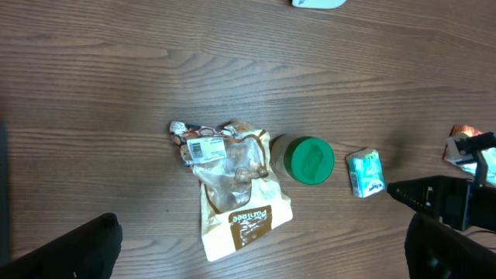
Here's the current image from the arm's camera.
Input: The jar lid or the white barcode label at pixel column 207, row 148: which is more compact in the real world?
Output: The white barcode label.
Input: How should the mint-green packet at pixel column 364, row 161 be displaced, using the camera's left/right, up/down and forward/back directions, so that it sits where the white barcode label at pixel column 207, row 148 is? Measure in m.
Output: Left by 0.254 m, up by 0.025 m, back by 0.082 m.
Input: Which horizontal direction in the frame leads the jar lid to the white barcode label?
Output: Left.
